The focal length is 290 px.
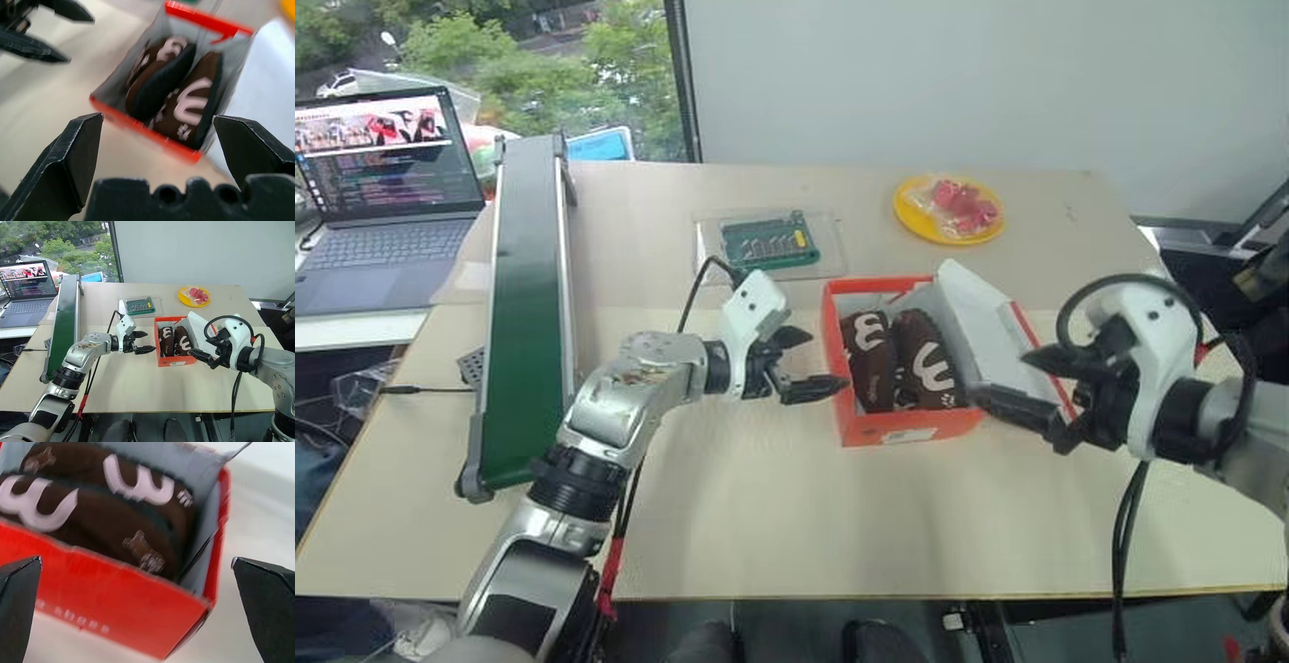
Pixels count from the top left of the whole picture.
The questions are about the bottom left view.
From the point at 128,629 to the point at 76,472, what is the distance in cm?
13.0

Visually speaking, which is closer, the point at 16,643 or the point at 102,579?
the point at 16,643

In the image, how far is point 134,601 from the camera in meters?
0.166

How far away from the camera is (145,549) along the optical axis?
0.594 feet

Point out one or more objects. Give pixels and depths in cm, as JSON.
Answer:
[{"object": "red wall", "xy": [65, 588], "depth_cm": 17.6}, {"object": "shoes", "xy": [93, 511], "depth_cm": 18.4}]

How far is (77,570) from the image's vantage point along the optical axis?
161 millimetres

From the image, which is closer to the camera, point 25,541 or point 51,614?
point 25,541

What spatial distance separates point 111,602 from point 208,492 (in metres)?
0.139

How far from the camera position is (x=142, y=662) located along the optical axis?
7.91 inches

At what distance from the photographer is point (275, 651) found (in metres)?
0.082

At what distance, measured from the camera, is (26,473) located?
20.9 cm

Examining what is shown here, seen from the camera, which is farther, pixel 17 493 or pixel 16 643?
pixel 17 493

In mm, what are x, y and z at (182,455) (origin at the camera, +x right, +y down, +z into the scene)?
(29, -82, 248)

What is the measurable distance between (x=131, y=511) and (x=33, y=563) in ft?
0.335

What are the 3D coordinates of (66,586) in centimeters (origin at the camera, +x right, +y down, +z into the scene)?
(-5.0, 2.1, 17.3)

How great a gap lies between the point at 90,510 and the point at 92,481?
0.053m

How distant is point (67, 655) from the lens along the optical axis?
188 millimetres

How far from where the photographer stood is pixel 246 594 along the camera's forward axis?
0.324 ft
